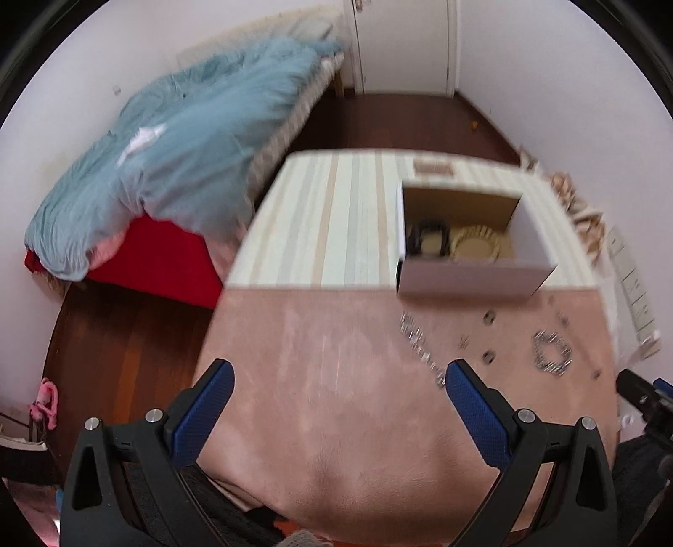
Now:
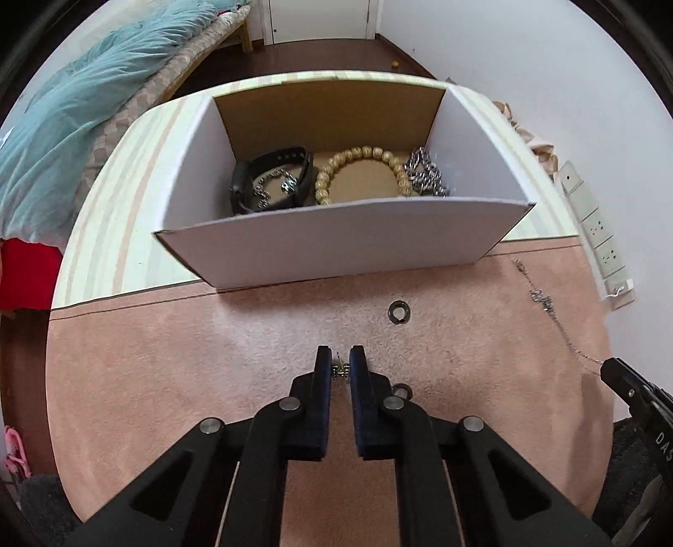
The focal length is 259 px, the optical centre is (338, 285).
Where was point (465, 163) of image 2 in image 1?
[526, 242]
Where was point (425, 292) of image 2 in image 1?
[501, 309]
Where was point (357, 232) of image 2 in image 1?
[480, 273]
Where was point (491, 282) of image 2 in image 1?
[536, 309]
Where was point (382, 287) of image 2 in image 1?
[481, 304]
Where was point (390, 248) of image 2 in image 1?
[489, 283]
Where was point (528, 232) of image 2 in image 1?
[561, 282]
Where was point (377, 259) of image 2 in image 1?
[482, 288]
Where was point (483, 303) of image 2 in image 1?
[530, 319]
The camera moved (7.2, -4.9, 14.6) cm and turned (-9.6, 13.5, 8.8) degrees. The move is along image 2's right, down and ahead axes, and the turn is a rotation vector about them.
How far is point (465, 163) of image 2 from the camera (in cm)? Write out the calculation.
In image 1: (526, 242)
Lens distortion: too large to triangulate
Depth by eye ≈ 15.0 cm
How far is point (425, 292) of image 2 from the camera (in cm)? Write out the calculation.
In image 1: (501, 309)
Lens distortion: too large to triangulate
Depth by eye ≈ 15.5 cm
